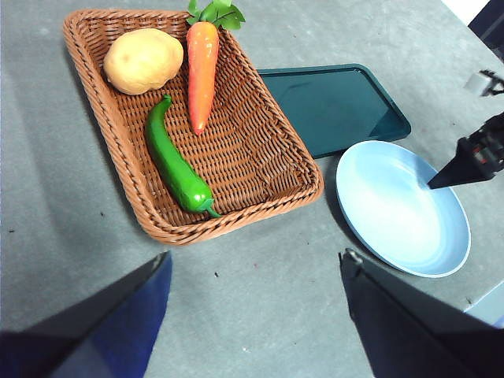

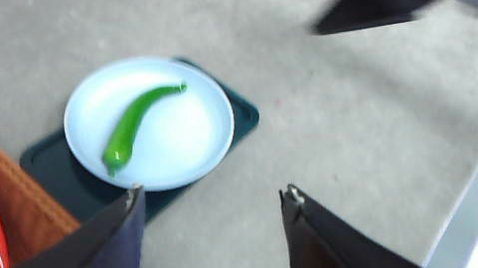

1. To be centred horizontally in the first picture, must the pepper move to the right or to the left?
Right.
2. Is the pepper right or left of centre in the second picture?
Left.
